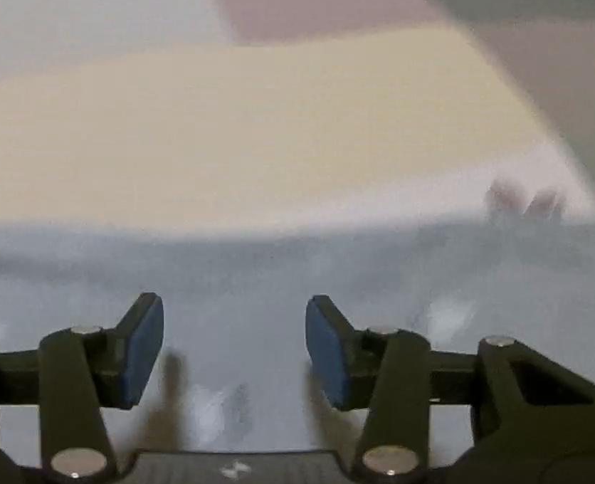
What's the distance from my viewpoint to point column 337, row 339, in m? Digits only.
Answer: 0.120
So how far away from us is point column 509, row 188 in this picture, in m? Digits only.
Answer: 0.274
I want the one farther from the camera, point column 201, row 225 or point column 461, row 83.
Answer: point column 461, row 83
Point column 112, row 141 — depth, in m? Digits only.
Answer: 0.258
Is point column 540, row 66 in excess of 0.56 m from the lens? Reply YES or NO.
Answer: NO
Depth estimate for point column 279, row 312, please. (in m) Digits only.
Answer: 0.215
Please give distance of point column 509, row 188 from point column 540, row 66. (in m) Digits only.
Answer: 0.141
